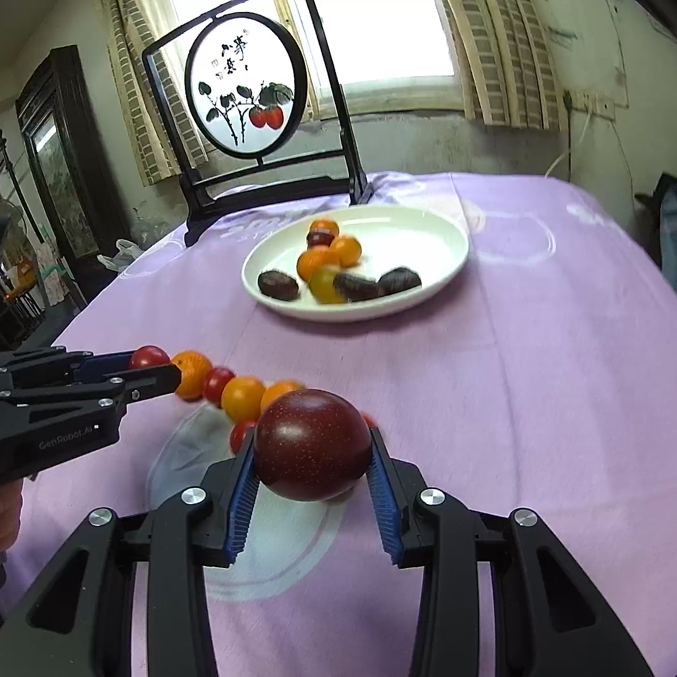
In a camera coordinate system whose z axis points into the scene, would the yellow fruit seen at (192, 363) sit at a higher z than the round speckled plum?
yes
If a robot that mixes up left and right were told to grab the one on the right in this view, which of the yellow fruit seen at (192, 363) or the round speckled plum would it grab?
the yellow fruit
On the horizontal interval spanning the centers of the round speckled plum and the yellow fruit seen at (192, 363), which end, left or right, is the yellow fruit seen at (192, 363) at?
left
